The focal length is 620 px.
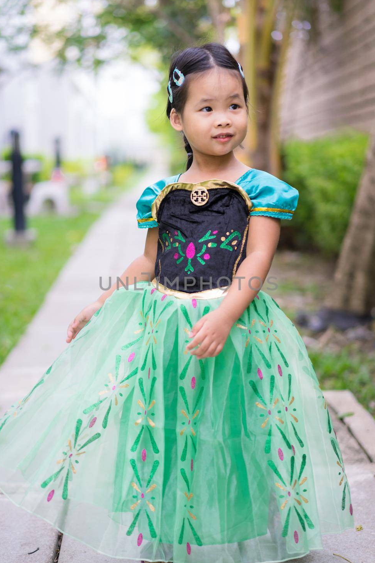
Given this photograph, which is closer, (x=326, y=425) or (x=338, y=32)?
(x=326, y=425)

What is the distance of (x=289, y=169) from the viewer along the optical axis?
328 inches

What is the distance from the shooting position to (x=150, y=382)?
182 centimetres

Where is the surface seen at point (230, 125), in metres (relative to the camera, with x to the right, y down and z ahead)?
(0.13, -0.48, 1.89)

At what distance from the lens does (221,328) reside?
5.66 ft

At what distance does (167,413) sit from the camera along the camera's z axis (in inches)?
71.5

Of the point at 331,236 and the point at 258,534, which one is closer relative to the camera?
the point at 258,534

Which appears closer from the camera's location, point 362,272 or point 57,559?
point 57,559

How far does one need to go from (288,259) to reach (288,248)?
0.67m

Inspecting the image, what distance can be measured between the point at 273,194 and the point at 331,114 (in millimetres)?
6509

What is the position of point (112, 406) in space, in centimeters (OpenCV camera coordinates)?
(-23, 37, 185)

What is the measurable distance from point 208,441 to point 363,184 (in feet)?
10.6

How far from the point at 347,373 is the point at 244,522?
2241mm

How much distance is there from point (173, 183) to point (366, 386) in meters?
2.21

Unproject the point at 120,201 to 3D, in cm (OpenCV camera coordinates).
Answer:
(-197, -237, 1817)

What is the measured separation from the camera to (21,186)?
9334 mm

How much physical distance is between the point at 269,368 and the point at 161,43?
401 inches

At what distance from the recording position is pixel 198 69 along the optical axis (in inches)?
74.8

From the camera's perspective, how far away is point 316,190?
260 inches

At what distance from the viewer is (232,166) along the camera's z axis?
202cm

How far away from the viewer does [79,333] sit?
2.04 meters

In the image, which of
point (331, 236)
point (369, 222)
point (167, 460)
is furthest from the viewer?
point (331, 236)

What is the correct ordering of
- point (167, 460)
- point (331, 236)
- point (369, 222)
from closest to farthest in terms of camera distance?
1. point (167, 460)
2. point (369, 222)
3. point (331, 236)
